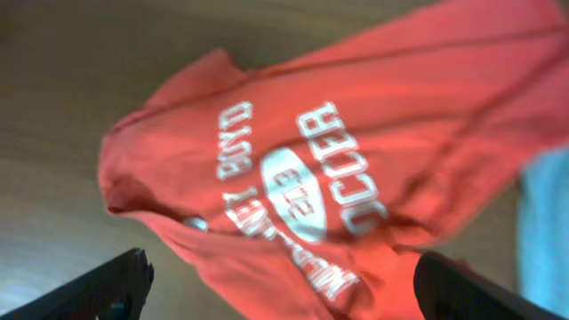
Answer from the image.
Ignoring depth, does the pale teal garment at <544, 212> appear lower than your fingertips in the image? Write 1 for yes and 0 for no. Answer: 0
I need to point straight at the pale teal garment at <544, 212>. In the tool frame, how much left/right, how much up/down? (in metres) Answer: 0.303 m right, 0.123 m down
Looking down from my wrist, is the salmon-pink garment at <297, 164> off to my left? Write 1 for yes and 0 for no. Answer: 0
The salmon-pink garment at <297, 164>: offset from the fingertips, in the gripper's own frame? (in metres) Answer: 0.018 m right, 0.088 m down, 0.260 m forward
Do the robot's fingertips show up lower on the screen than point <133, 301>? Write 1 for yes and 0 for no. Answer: 0
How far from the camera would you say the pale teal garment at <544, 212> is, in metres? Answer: Around 0.331 m
